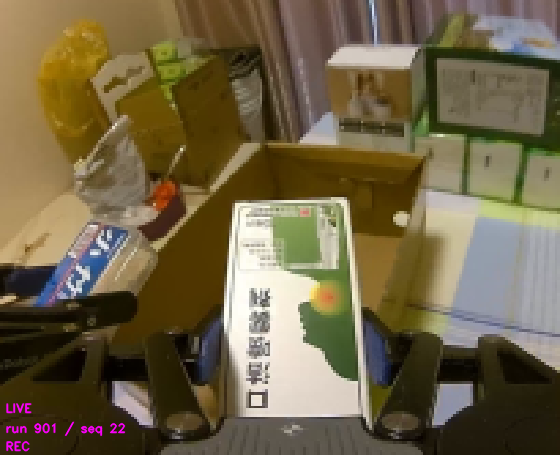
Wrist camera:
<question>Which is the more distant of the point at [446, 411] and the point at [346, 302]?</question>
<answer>The point at [446, 411] is further away.</answer>
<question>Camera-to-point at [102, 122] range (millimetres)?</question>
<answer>Estimated at 1285 mm.</answer>
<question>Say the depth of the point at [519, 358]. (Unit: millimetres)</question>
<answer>I'd say 71 mm.</answer>
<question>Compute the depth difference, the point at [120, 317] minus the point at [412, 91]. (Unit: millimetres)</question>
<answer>Just about -311 mm.</answer>
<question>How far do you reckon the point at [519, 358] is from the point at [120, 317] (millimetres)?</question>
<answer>Roughly 176 mm.</answer>
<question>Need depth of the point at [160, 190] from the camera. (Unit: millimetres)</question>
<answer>Around 1128 mm.</answer>
